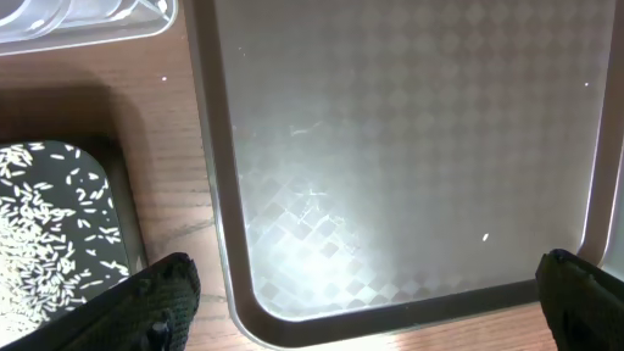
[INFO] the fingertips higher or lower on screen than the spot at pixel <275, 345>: Higher
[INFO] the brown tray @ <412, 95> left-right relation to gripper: Right
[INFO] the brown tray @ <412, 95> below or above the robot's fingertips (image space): Above
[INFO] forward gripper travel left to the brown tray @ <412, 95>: 7.1 in
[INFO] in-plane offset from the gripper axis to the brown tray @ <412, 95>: Right 1.3 in; down 0.9 in
